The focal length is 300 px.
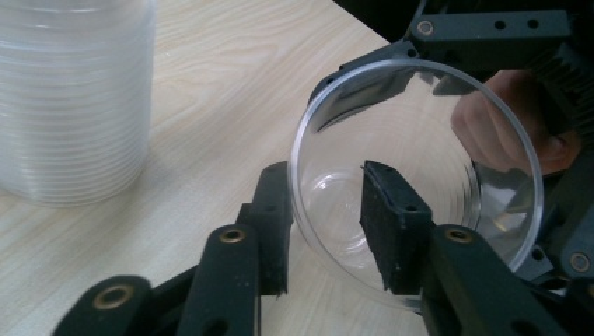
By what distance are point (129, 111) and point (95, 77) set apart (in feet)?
0.084

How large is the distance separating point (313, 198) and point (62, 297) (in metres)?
0.135

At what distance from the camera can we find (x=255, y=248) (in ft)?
0.211

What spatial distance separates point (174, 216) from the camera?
0.542 ft

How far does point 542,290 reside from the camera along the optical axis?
0.066 m

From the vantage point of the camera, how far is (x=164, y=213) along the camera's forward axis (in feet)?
0.537

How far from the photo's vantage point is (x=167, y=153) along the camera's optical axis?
0.186 m

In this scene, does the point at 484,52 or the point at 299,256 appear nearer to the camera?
the point at 484,52

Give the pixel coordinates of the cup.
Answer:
(412, 182)

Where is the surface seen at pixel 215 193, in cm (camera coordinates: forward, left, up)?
(18.3, 4.9, -1.6)

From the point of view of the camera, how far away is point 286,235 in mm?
77

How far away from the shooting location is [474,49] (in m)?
0.095

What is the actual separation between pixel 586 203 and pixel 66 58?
0.156 m

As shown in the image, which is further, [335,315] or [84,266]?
[335,315]

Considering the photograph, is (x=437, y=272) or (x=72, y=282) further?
(x=72, y=282)

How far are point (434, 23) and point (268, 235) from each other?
3.28 inches

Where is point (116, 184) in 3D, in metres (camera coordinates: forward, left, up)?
(0.153, 0.090, -0.008)

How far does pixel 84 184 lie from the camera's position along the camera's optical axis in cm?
13.8
